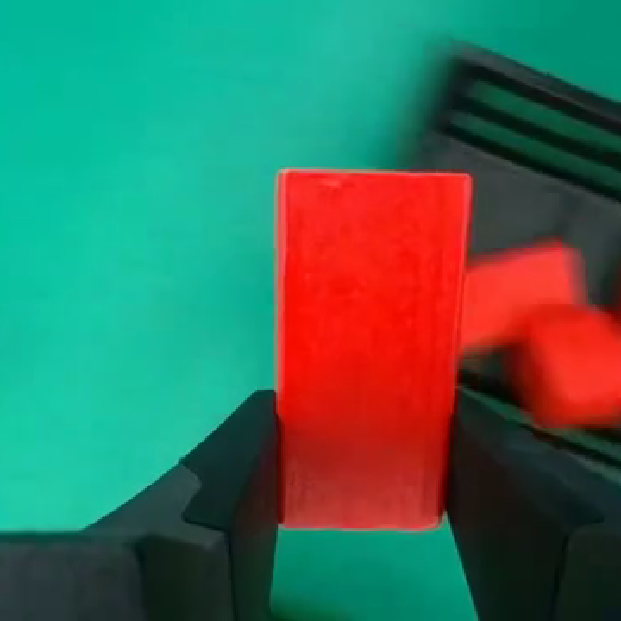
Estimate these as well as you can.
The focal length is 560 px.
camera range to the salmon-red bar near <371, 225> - 8.5 cm
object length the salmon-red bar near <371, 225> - 5.9 cm
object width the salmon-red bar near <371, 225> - 2.9 cm
